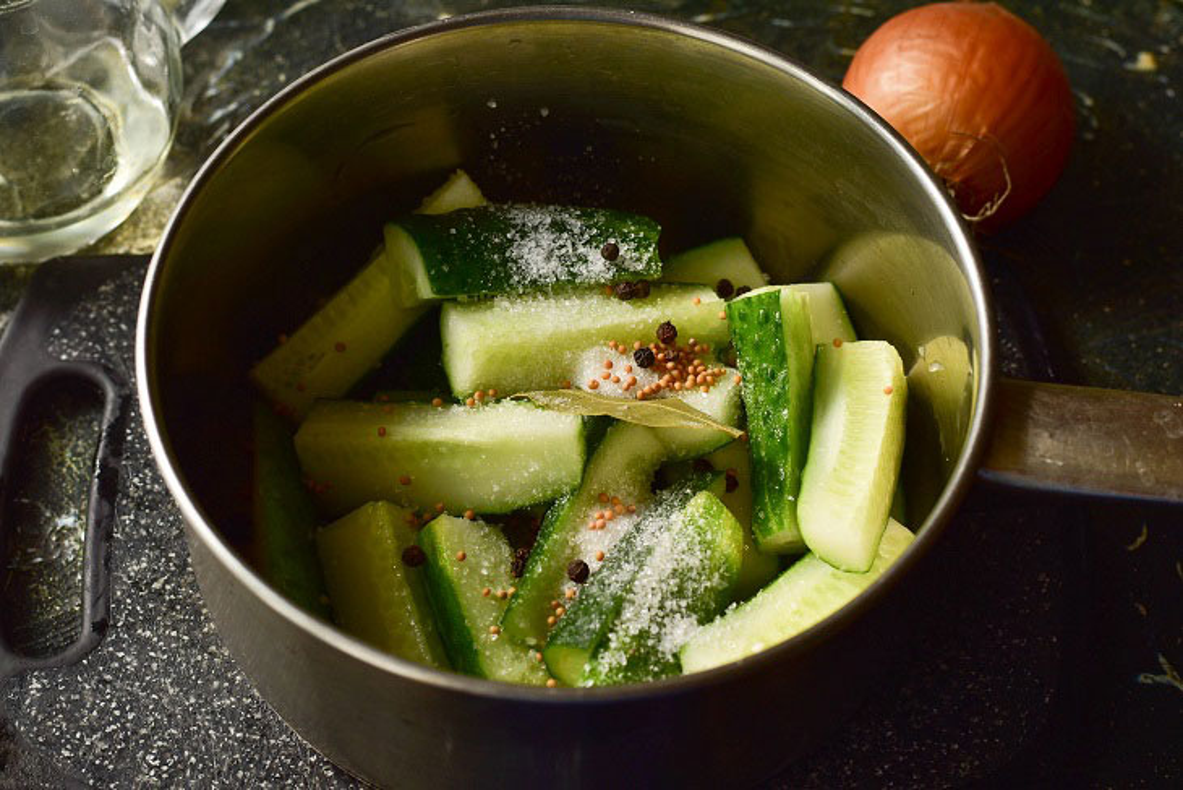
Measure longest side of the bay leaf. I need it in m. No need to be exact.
0.06 m

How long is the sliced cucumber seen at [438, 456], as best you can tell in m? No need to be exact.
0.07 m

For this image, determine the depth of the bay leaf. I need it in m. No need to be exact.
0.45 m

